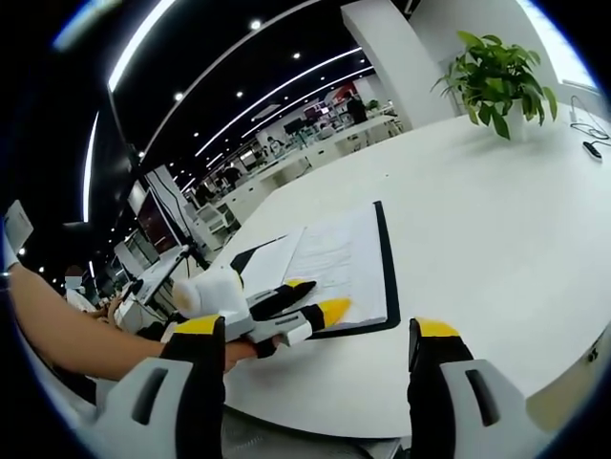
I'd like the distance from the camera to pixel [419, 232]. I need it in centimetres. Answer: Close to 29.7 cm.
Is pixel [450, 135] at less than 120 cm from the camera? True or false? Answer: true
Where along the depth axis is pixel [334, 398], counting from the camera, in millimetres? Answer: Pixel [334, 398] sits about 157 mm away.
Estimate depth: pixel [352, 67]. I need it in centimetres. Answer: Depth: 465.9 cm.
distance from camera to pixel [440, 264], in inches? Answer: Roughly 8.9 in.
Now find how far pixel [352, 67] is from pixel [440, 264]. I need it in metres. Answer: I'd say 7.007 m.
